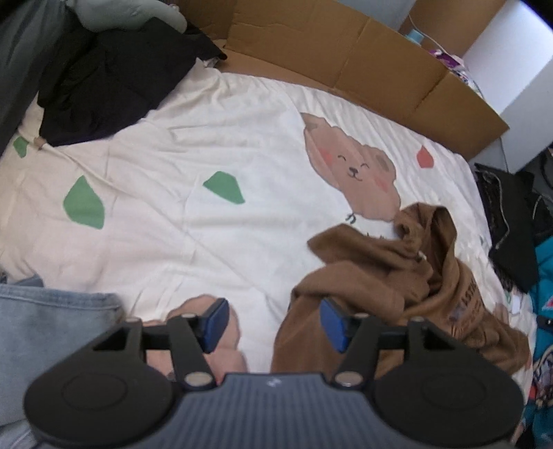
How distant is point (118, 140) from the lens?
11.52 inches

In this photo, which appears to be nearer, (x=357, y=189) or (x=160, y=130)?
(x=160, y=130)

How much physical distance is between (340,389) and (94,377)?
6.6 centimetres

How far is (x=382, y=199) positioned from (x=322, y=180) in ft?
0.383

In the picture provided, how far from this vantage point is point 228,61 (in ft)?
1.635

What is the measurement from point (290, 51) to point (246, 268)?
1.801 ft

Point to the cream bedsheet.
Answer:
[207,242]

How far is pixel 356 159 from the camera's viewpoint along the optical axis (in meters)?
0.427

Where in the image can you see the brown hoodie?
(391,276)

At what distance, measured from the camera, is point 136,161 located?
0.297 m

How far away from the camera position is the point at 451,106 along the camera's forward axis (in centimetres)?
47.1

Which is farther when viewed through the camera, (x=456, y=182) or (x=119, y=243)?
(x=456, y=182)

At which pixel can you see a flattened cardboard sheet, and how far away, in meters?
[346,59], 0.484 meters

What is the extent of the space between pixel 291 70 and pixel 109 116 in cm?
46.7

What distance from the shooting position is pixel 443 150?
21.60 inches

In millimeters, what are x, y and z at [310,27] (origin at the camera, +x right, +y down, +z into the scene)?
(82, -502, 434)

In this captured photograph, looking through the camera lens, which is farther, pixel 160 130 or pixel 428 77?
pixel 428 77

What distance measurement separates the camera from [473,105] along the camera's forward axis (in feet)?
1.421

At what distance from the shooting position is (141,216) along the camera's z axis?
0.904ft

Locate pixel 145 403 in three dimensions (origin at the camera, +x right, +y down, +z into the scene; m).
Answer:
(-0.030, 0.037, 0.045)
